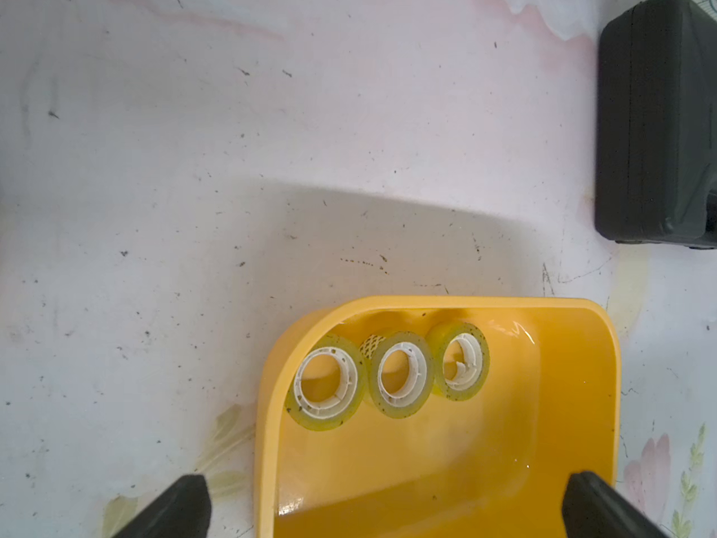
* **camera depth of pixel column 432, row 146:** 258 mm
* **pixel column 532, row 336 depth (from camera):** 291 mm
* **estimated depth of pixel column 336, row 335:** 206 mm
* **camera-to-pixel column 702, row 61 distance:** 304 mm
